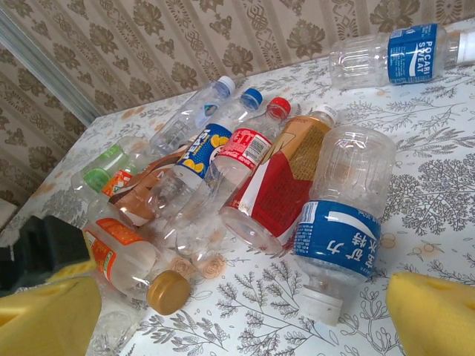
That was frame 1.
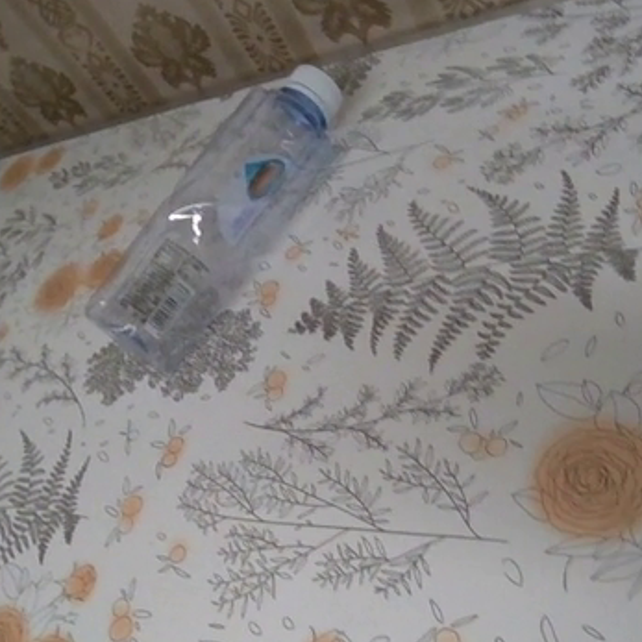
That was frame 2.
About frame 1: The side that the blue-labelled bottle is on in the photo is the right.
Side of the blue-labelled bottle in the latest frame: left.
